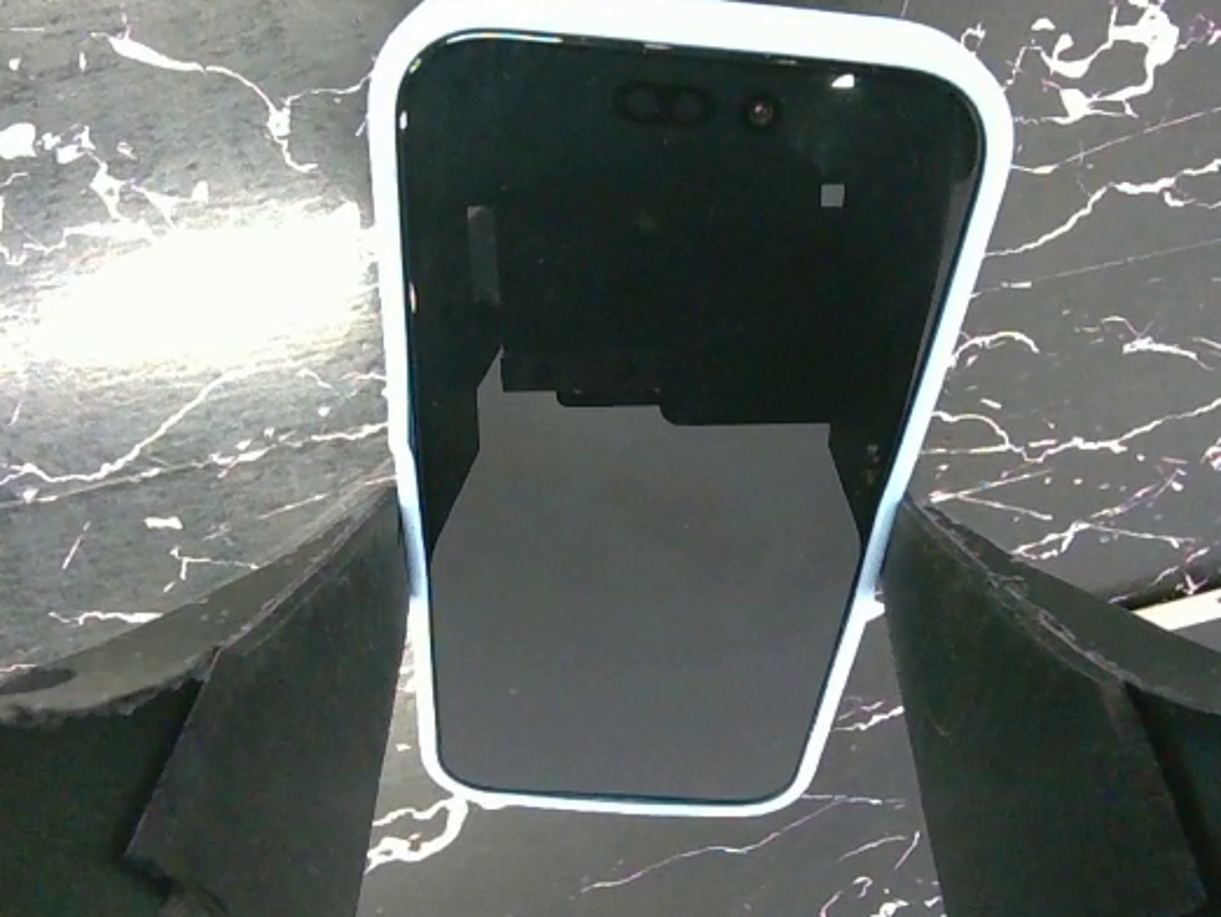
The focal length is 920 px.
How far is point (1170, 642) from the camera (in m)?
0.084
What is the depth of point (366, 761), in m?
0.117
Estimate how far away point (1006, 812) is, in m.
0.093
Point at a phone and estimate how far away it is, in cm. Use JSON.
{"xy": [684, 228], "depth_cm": 11.2}
